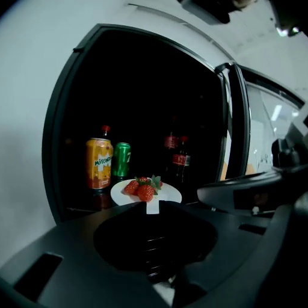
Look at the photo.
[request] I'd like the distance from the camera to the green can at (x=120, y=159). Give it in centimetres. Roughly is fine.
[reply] roughly 27 cm
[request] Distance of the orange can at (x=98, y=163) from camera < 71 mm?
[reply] nope
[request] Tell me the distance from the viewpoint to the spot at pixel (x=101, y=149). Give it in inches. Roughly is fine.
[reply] roughly 7 in
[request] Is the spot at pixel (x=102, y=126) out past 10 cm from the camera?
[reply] yep
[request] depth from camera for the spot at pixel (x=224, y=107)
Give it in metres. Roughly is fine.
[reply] roughly 0.19 m
